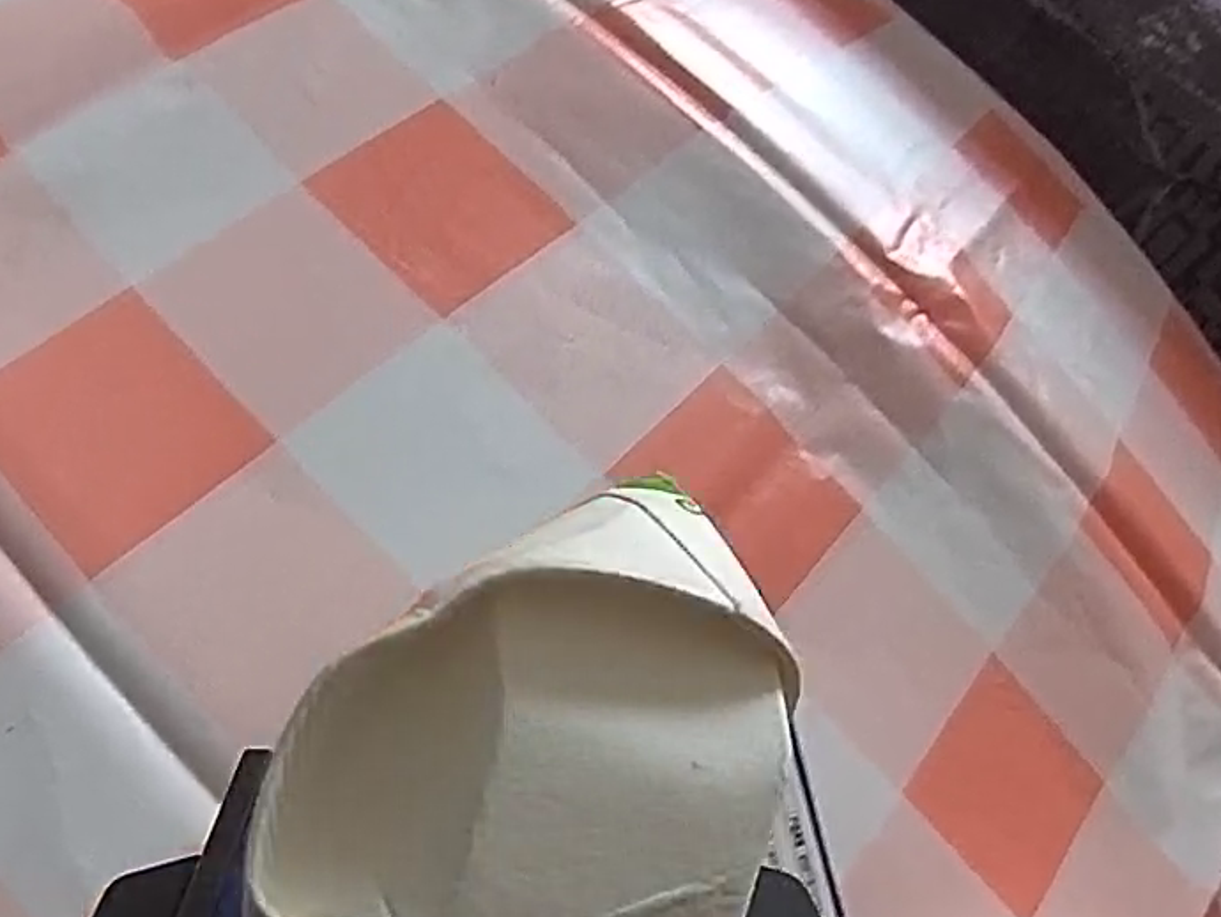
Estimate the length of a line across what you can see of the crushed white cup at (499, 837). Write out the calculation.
Actual span ≈ 4.0 cm
Opposite edges: (264, 773), (747, 906)
Span in the image = √((747 − 264)² + (906 − 773)²) = 501 px
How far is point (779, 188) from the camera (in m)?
0.322
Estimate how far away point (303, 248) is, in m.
0.277
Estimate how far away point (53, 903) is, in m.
0.199
